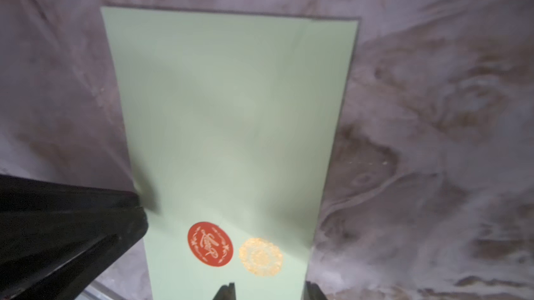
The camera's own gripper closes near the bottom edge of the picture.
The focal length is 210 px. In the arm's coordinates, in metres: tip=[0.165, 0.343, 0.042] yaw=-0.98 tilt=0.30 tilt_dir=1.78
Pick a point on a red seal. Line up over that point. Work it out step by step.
Red seal: pixel (209, 241)
Where the gripper would land: (284, 254)
Offset right in the image ≈ -0.047 m
Offset up in the image ≈ -0.001 m
Image right, in the arm's axes = (cos(yaw), sin(yaw)) = (cos(-0.98), sin(-0.98)) = (0.557, -0.830)
Image up, in the arm's axes = (-sin(yaw), cos(yaw)) = (0.830, 0.557)
Move = offset right · image right + offset up · image up = -0.047 · (0.557, -0.830) + (-0.001) · (0.830, 0.557) = (-0.027, 0.038) m
Target = tip + move = (0.165, 0.343) + (-0.027, 0.038) = (0.138, 0.381) m
Length of the move = √((-0.027)² + 0.038²) = 0.047 m
Lined up before moving (within 0.02 m)? 0.047 ≥ 0.02, so no
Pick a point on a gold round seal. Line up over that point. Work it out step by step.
Gold round seal: pixel (260, 255)
Where the gripper would land: (284, 254)
Offset right in the image ≈ -0.014 m
Offset up in the image ≈ -0.004 m
Image right, in the arm's axes = (cos(yaw), sin(yaw)) = (cos(-0.98), sin(-0.98)) = (0.557, -0.830)
Image up, in the arm's axes = (-sin(yaw), cos(yaw)) = (0.830, 0.557)
Move = offset right · image right + offset up · image up = -0.014 · (0.557, -0.830) + (-0.004) · (0.830, 0.557) = (-0.011, 0.009) m
Target = tip + move = (0.165, 0.343) + (-0.011, 0.009) = (0.154, 0.352) m
Length of the move = √((-0.011)² + 0.009²) = 0.014 m
Lined up before moving (within 0.02 m)? 0.014 < 0.02, so yes
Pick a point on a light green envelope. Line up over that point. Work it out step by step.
Light green envelope: pixel (233, 84)
Where the gripper would land: (284, 254)
Offset right in the image ≈ -0.025 m
Offset up in the image ≈ 0.083 m
Image right, in the arm's axes = (cos(yaw), sin(yaw)) = (cos(-0.98), sin(-0.98)) = (0.557, -0.830)
Image up, in the arm's axes = (-sin(yaw), cos(yaw)) = (0.830, 0.557)
Move = offset right · image right + offset up · image up = -0.025 · (0.557, -0.830) + 0.083 · (0.830, 0.557) = (0.055, 0.067) m
Target = tip + move = (0.165, 0.343) + (0.055, 0.067) = (0.220, 0.410) m
Length of the move = √(0.055² + 0.067²) = 0.087 m
Lined up before moving (within 0.02 m)? 0.087 ≥ 0.02, so no
